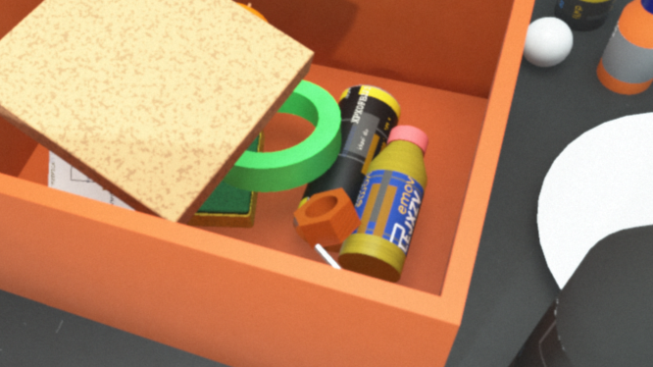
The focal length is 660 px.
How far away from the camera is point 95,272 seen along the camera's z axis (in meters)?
0.380

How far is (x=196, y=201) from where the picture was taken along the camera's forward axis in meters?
0.377

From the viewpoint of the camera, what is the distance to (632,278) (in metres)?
0.277

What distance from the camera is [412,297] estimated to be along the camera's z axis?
0.898 feet

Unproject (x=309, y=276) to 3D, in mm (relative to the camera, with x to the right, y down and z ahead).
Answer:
(-7, 40, 281)

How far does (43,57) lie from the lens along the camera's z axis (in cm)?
38.8

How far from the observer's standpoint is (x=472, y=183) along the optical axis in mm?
300

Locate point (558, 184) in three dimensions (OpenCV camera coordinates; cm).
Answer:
(18.1, 0.1, 52.6)

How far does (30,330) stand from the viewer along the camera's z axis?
0.505 m

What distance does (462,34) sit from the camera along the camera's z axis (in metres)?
0.536

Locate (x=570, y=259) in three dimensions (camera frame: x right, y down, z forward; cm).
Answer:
(18.0, 5.6, 49.8)

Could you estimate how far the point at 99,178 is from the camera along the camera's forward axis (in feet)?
1.226

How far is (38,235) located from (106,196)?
0.124 m
